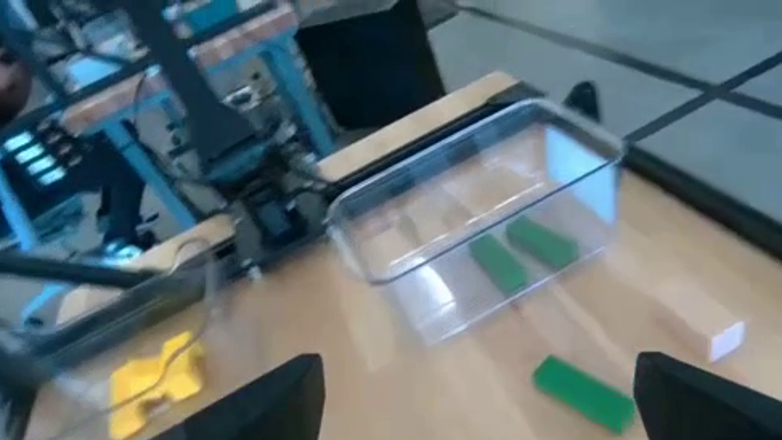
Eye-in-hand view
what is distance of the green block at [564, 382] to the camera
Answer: Approx. 15.2in
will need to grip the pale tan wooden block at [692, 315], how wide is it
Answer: Approx. 1.5in
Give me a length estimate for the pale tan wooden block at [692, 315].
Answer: Approx. 2.7in
